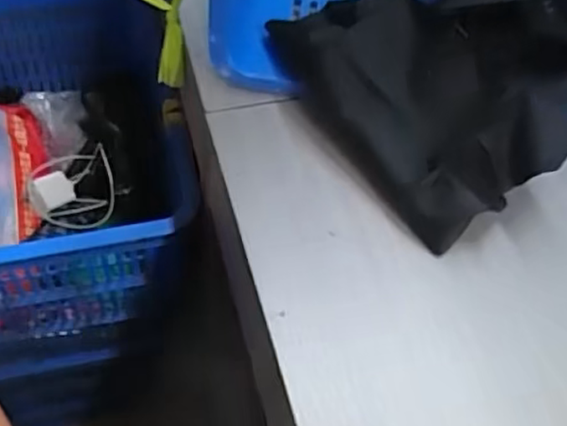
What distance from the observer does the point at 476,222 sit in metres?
0.532

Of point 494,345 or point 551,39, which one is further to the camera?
point 551,39

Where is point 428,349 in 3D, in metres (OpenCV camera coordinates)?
(0.101, 0.095, 0.487)

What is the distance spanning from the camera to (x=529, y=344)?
0.492 m

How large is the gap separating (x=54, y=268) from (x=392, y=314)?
38.7 cm

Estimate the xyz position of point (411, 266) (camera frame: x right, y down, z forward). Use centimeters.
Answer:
(9.6, 3.9, 51.4)

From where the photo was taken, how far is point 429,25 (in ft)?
1.771

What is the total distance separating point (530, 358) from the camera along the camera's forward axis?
0.486m

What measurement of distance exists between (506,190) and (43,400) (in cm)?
79.7

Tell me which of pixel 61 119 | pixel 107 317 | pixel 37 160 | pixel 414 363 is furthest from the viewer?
pixel 61 119

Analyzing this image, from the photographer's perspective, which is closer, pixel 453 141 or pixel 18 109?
pixel 453 141

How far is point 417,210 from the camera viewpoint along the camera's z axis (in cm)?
51.4

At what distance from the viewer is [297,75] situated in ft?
1.889

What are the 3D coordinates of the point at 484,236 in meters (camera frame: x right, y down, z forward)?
(0.155, 0.017, 0.531)

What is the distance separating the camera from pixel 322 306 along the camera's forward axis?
1.618ft

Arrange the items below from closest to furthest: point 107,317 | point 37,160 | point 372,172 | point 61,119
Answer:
point 372,172
point 107,317
point 37,160
point 61,119

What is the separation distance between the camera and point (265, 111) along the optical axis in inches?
23.01

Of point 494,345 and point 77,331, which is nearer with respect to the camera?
point 494,345

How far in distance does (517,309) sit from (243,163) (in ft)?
0.775

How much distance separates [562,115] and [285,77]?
22.5cm

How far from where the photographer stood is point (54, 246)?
648 millimetres

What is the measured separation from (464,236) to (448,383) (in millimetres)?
117

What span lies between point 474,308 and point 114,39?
620mm
